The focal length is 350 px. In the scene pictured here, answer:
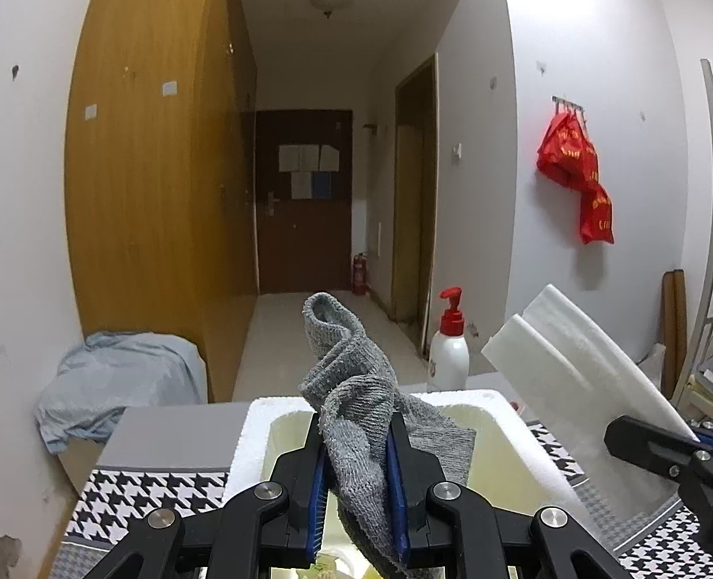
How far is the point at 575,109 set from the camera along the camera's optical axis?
1266mm

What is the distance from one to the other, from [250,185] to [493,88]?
8.238 ft

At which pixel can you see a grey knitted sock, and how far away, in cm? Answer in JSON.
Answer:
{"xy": [360, 426], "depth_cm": 10.0}

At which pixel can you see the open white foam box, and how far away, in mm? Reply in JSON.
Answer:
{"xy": [254, 438], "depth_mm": 187}

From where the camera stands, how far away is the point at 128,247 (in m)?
1.176

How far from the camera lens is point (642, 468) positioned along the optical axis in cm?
9.5

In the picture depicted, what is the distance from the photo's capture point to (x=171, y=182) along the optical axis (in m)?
1.158

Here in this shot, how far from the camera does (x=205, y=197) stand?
1452mm

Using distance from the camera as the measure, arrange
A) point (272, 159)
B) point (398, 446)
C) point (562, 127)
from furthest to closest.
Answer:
point (272, 159), point (562, 127), point (398, 446)

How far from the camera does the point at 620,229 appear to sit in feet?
4.818

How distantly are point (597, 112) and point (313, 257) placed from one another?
10.258ft

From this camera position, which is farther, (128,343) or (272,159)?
(272,159)

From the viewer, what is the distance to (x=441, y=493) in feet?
0.237

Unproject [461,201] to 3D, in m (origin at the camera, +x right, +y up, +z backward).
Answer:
(0.554, 0.478, -1.797)

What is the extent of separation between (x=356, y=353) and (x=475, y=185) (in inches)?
67.49

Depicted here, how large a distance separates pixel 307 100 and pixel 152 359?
3293 millimetres

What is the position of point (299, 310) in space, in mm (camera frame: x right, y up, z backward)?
(-540, -200, -3356)

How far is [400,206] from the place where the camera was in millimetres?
2798

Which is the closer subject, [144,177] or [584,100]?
[144,177]
